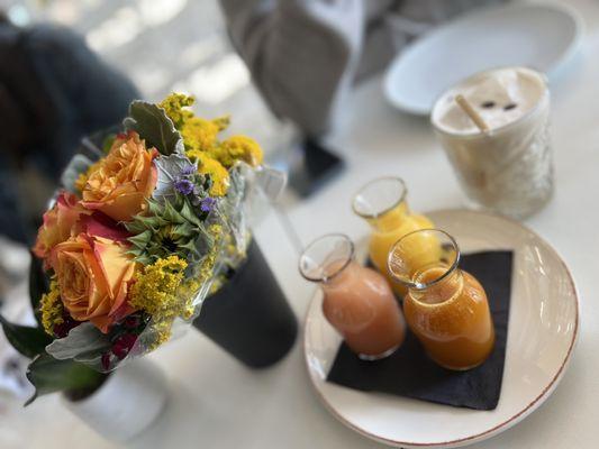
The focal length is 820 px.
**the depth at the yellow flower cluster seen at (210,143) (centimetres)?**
52.7 centimetres

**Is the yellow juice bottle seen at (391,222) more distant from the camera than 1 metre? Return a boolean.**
false

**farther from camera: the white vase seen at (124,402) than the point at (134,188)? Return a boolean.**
true

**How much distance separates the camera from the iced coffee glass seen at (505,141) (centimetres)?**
55.7 centimetres

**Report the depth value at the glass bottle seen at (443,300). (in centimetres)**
49.1 centimetres

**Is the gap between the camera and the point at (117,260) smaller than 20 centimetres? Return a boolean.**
false

